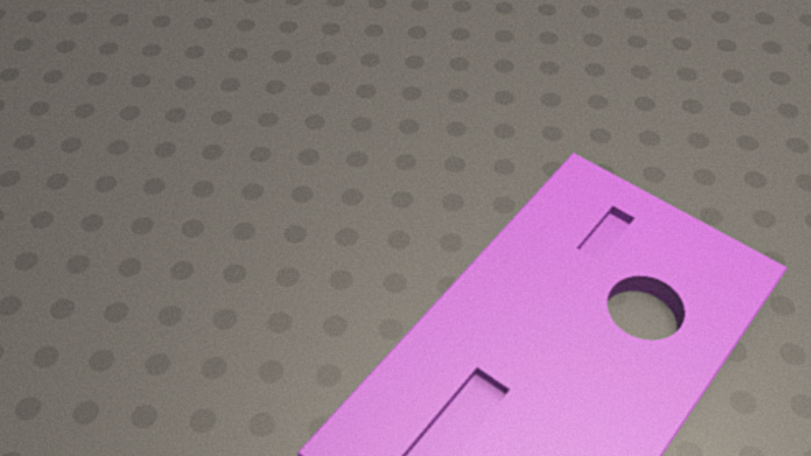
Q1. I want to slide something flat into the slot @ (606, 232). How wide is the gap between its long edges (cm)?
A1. 0.9

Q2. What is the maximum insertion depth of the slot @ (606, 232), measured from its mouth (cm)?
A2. 0.4

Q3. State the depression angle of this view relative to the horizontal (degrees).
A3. 52

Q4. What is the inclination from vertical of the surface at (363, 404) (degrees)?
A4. 90

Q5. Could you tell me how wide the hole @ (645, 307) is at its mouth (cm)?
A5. 2.4

